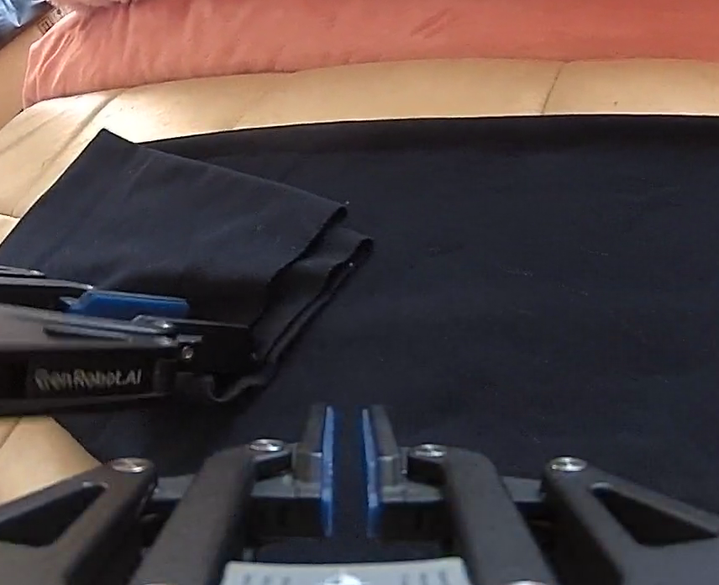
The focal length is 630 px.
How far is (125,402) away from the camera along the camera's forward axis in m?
0.181

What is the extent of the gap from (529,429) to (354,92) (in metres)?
0.246

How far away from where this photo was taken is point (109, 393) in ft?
0.573

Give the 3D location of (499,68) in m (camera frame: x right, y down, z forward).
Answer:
(0.078, -0.124, 0.327)

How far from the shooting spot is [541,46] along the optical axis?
324 mm

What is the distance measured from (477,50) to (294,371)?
22.6 centimetres

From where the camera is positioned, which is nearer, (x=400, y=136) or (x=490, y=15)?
(x=400, y=136)

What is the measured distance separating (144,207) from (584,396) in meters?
0.247

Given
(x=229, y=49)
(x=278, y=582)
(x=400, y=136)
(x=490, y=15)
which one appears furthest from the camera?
(x=229, y=49)

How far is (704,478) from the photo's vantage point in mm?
153

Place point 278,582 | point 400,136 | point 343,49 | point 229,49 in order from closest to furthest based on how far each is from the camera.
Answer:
1. point 278,582
2. point 400,136
3. point 343,49
4. point 229,49

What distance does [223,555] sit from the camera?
0.067m

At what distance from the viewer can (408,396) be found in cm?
20.9

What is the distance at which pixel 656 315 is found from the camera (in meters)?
0.192

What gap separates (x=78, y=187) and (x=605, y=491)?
373mm

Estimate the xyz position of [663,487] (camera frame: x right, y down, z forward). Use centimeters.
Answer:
(8.6, 5.6, 15.7)

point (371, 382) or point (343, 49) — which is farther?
point (343, 49)

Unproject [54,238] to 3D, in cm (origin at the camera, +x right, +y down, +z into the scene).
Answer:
(-18.3, -3.2, 34.5)

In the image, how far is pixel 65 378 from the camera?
15.9cm

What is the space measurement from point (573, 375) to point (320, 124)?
0.678 feet

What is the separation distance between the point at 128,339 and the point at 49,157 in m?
0.394

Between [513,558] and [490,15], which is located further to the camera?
[490,15]

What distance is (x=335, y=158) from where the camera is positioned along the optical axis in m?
0.309
